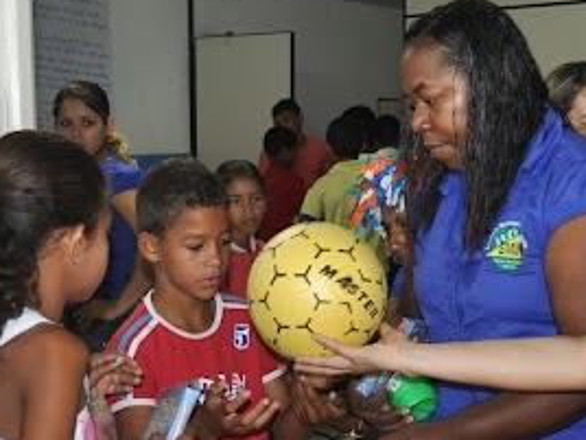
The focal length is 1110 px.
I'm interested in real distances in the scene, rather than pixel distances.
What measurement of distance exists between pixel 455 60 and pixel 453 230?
297 mm

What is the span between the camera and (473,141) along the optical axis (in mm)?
1887

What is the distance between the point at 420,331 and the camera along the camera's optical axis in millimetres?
2092

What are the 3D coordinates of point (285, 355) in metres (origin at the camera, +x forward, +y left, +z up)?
(2.05, 0.01, -0.25)

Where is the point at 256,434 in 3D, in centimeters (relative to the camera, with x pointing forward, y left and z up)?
(227, 7, -44)

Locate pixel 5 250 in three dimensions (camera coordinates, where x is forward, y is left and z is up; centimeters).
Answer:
(190, 49, -5)

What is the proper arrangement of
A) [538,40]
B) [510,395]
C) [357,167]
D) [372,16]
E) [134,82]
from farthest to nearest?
[372,16]
[134,82]
[538,40]
[357,167]
[510,395]

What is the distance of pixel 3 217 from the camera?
1.94 metres

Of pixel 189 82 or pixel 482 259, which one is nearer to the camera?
pixel 482 259

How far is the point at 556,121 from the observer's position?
76.6 inches

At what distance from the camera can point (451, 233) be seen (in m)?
1.96

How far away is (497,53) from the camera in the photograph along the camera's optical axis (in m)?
1.89

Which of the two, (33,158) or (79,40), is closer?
(33,158)

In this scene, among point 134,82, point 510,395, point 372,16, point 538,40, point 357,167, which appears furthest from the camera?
point 372,16

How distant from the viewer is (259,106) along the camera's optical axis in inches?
416

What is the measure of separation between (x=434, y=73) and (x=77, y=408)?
2.68 feet

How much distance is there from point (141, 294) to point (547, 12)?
217 inches

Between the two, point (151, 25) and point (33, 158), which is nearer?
point (33, 158)

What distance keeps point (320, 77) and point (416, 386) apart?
33.6 ft

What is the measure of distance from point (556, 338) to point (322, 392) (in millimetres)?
516

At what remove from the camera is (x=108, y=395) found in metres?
2.19

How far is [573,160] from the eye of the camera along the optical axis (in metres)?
1.86

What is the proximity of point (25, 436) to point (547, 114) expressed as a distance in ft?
3.40
